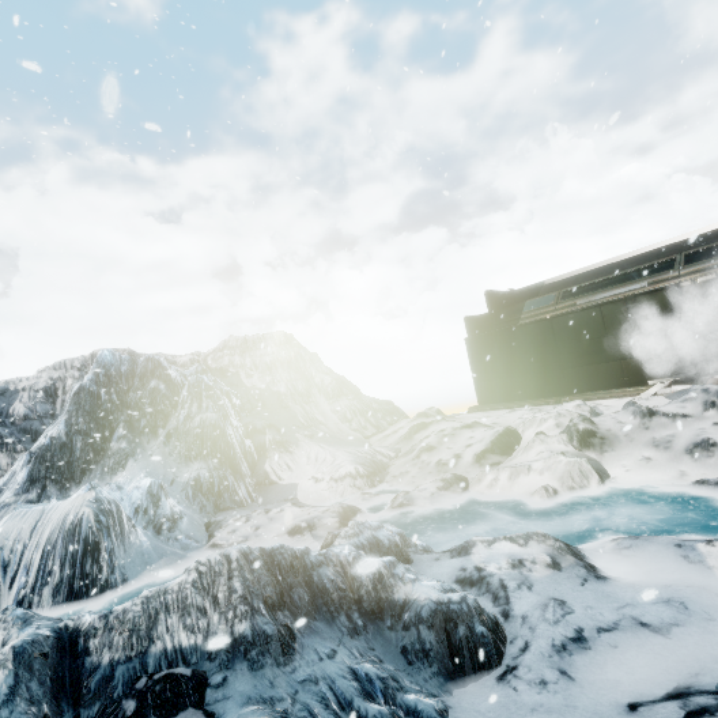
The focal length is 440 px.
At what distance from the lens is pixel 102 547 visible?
6.93 metres

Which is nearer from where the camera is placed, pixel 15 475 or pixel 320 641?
pixel 320 641

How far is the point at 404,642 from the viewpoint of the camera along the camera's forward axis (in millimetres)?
3592

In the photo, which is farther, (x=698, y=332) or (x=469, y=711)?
(x=698, y=332)

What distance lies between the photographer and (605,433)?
30.0 feet

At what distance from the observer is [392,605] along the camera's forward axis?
389cm

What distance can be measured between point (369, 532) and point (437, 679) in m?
2.01

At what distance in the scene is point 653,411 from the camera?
8.99 metres

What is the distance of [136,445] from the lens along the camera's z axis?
1180cm

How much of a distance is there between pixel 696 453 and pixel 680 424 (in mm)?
1026

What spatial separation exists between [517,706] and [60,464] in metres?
11.5

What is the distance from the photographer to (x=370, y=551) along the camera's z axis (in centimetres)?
503

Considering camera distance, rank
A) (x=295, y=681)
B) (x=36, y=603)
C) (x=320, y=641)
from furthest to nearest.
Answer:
(x=36, y=603), (x=320, y=641), (x=295, y=681)

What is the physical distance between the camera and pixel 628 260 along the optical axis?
1543cm

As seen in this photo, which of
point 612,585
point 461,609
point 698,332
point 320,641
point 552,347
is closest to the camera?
point 320,641

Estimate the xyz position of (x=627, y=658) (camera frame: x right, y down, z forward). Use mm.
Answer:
(1997, 2239, 3400)

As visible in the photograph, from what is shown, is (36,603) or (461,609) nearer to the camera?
(461,609)

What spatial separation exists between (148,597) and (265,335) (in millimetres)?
16039

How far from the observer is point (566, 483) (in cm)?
786

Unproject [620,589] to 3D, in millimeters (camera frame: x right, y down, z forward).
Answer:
(2483, 2195, 4312)

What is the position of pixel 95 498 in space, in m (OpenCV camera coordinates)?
(-4.68, 2.47, 7.65)

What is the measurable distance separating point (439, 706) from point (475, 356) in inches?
595

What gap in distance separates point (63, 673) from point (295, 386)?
13860mm
